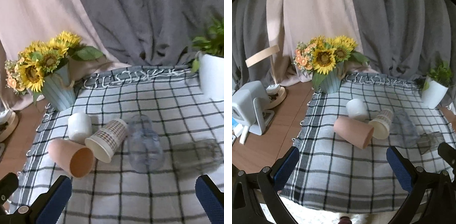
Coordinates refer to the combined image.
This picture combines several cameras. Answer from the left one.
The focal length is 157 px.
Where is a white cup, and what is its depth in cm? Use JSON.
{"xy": [79, 127], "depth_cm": 37.1}
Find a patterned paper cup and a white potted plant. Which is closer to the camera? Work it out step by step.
Patterned paper cup: at (109, 143), depth ≈ 32.1 cm
White potted plant: at (218, 77), depth ≈ 38.4 cm
Comparison: 32.1 < 38.4
Answer: patterned paper cup
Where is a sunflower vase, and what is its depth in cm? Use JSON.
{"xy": [58, 91], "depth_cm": 47.1}
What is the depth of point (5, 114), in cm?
52.4
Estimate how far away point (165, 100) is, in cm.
48.1
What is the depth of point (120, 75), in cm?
58.1
